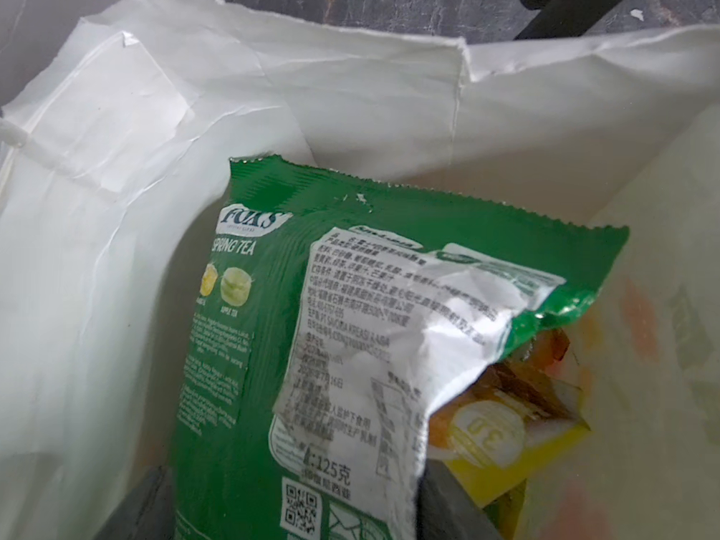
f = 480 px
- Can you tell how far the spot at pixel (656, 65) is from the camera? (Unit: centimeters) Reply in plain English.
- About 11.6 cm from the camera.
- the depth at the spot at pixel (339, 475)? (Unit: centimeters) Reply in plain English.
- Estimated at 9.6 cm.
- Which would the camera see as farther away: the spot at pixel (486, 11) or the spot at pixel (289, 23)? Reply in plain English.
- The spot at pixel (486, 11).
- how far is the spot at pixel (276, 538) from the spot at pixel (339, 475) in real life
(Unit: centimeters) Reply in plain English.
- About 2.1 cm, straight-line.
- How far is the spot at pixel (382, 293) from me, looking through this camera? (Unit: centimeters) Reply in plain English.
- The depth is 9.8 cm.
